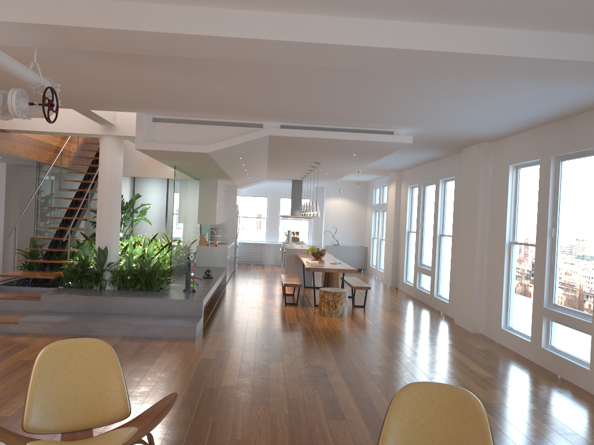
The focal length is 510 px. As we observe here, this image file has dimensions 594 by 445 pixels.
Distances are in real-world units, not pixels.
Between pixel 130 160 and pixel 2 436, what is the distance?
9.80 m

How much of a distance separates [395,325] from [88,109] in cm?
508

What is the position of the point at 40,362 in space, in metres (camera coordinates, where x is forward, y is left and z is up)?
(2.89, 1.44, -0.79)

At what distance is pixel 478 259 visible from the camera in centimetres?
730

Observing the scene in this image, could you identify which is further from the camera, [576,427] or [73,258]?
[73,258]

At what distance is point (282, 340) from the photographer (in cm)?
632

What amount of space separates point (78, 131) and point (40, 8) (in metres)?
4.45

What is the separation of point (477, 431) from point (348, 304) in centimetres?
693

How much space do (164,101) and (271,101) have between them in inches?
46.8

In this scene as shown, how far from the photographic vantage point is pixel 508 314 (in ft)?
21.8

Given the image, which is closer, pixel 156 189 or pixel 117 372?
pixel 117 372

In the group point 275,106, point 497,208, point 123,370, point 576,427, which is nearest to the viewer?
point 576,427

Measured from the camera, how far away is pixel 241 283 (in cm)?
1152

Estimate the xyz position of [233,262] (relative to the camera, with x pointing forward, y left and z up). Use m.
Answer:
(13.47, 1.66, -1.04)

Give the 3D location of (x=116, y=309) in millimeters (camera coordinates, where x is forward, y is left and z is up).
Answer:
(6750, 2363, -1138)

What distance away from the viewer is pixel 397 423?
8.06 feet

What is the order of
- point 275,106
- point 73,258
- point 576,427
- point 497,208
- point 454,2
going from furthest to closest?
1. point 73,258
2. point 497,208
3. point 275,106
4. point 576,427
5. point 454,2

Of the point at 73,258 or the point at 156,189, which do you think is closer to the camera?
the point at 73,258

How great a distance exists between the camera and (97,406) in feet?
9.63

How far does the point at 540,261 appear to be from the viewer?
229 inches

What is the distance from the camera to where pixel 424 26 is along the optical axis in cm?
327

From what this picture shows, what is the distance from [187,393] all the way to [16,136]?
546 centimetres

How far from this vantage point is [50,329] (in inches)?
241
